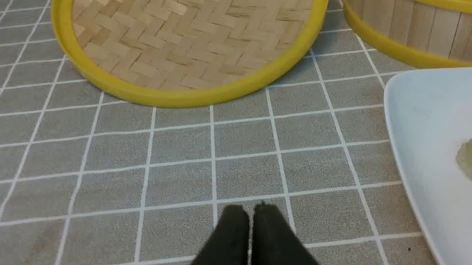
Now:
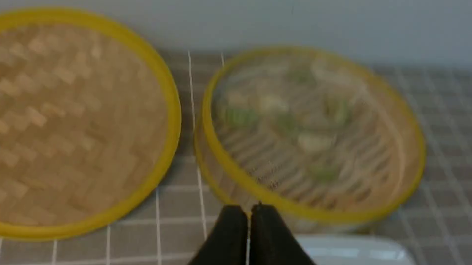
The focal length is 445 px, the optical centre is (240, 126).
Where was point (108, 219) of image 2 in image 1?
[265, 80]
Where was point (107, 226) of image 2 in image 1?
[265, 89]
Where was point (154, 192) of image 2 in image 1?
[311, 57]
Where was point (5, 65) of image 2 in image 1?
out of view
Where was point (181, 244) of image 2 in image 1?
[355, 98]
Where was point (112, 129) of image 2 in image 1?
[253, 5]
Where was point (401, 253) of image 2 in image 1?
out of view
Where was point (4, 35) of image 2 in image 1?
out of view
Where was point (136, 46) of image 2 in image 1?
out of view
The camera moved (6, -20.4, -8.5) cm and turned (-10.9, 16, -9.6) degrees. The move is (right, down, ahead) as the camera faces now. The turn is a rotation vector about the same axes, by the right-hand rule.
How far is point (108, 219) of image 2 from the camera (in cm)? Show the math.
Same point in image 1: (265, 80)
Lens distortion: small
Corrected for the turn = (265, 80) rotated by (10.9, -16, 9.6) degrees = (153, -16)
Disparity in y = -16 - 219 = -235 px
Pixels from centre = -16 - 126 = -142 px
Depth = (focal length * move down - pixels from centre * move ahead) / disparity = (445 * (-20.4) - (-142) * (-8.5)) / (-235) = (-9078 - 1207) / (-235) = -10285 / (-235) = 43.8 cm
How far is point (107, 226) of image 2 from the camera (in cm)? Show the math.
Same point in image 1: (265, 89)
Lens distortion: small
Corrected for the turn = (265, 89) rotated by (10.9, -16, 9.6) degrees = (152, -6)
Disparity in y = -6 - 226 = -232 px
Pixels from centre = -6 - 126 = -132 px
Depth = (focal length * move down - pixels from centre * move ahead) / disparity = (445 * (-20.4) - (-132) * (-8.5)) / (-232) = (-9078 - 1122) / (-232) = -10200 / (-232) = 44.0 cm
